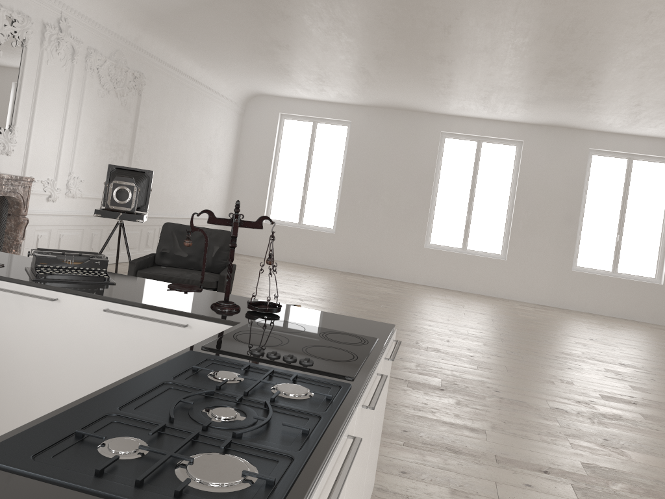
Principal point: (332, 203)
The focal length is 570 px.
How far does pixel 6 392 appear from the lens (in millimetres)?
2507

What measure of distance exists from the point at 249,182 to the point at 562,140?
708 centimetres

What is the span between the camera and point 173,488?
0.97 m

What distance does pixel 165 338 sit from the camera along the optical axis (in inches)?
93.3

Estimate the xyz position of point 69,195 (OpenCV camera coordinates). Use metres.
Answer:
(-3.62, -0.11, 7.91)

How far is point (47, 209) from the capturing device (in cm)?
756

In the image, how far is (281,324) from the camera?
7.72ft

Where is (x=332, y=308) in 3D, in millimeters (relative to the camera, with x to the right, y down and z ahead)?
(5, 1475, 8038)

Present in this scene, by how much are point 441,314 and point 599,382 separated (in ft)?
10.5

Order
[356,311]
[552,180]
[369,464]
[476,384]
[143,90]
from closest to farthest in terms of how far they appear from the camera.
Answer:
1. [369,464]
2. [476,384]
3. [356,311]
4. [143,90]
5. [552,180]

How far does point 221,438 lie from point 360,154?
477 inches

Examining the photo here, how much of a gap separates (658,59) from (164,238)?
638 centimetres

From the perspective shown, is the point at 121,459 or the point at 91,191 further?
the point at 91,191

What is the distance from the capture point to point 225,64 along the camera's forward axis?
1100cm

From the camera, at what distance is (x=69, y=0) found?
24.1 feet

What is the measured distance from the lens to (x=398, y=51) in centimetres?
843

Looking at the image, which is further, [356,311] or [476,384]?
[356,311]

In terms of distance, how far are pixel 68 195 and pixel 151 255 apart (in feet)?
7.59

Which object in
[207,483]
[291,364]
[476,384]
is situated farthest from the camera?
[476,384]

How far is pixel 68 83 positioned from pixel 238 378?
713 cm

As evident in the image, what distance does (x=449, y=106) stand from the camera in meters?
11.8

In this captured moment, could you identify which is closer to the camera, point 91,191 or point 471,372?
point 471,372

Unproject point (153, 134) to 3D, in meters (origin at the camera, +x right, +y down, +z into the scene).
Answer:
(-3.08, -1.19, 9.88)
